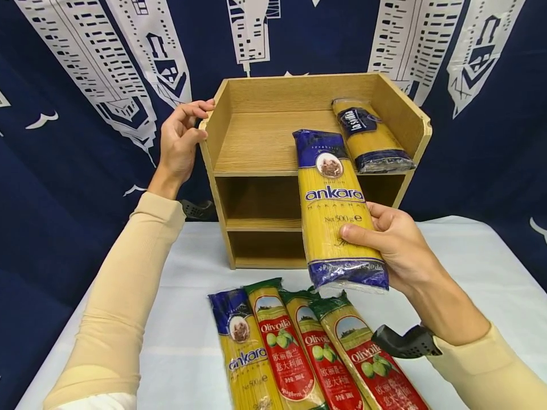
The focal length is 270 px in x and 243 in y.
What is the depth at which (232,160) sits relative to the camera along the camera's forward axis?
1.492 ft

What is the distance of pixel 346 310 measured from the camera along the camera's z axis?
543 mm

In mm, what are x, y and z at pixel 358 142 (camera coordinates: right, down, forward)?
(135, -110, 442)

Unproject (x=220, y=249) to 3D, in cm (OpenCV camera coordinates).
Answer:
(-13.9, 12.8, 70.3)

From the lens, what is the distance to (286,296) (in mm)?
570

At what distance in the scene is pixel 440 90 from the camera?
1.751 feet

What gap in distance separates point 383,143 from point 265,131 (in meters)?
0.220

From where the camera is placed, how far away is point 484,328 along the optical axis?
0.290 meters

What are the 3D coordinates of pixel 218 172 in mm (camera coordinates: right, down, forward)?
(-89, -59, 432)

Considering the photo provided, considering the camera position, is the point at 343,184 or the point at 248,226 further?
the point at 248,226

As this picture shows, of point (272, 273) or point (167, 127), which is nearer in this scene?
point (167, 127)

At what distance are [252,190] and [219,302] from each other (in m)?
0.276

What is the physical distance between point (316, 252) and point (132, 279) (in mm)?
229

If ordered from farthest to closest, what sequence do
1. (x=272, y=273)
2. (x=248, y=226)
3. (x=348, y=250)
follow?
(x=272, y=273), (x=248, y=226), (x=348, y=250)

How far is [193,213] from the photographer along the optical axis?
0.420m

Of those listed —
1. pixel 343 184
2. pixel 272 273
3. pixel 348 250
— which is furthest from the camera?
pixel 272 273

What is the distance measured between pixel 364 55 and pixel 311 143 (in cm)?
27.0

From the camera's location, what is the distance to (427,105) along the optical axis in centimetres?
57.0

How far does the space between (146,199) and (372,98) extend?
48.9 cm

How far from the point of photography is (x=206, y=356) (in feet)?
1.633

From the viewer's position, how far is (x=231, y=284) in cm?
60.1

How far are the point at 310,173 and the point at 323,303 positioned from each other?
0.325m

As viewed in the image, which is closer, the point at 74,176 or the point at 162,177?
the point at 162,177
